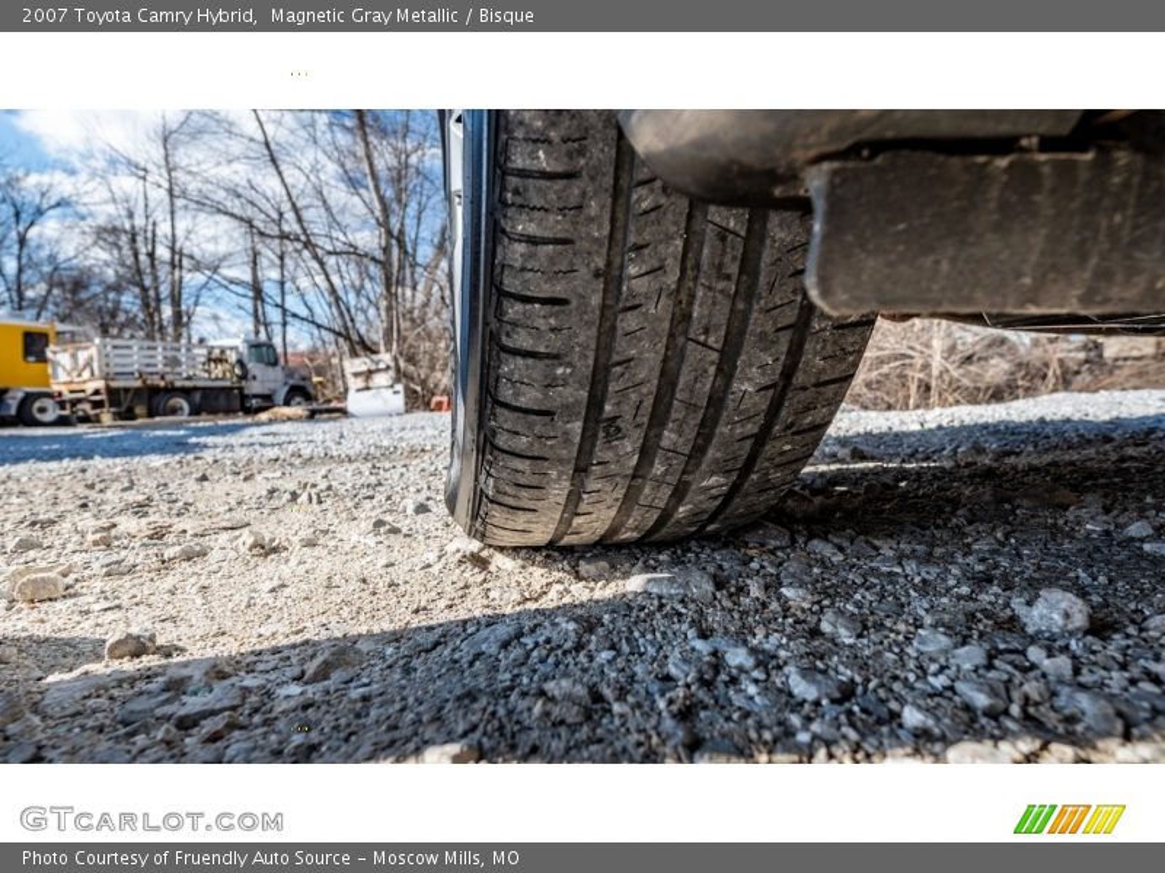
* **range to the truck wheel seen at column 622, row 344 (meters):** 0.41
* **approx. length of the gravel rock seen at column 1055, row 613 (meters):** 0.04
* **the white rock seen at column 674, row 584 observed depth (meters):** 0.47
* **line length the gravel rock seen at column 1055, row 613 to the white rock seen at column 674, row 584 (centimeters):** 21
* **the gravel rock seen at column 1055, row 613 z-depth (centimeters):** 38
